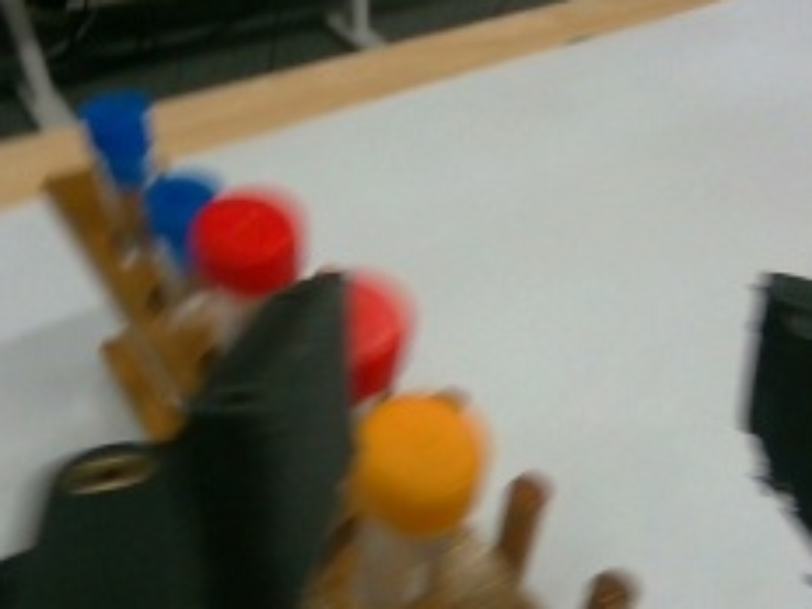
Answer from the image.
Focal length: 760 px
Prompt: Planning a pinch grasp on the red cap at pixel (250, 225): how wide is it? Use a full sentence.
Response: The red cap at pixel (250, 225) is approximately 0.9 inches in width.

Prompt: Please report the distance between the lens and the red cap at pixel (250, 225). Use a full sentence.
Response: The distance from the camera to the red cap at pixel (250, 225) is 6.4 inches.

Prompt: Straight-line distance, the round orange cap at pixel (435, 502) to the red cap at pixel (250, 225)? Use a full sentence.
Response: A straight line from the round orange cap at pixel (435, 502) to the red cap at pixel (250, 225) would be 2.8 inches long.

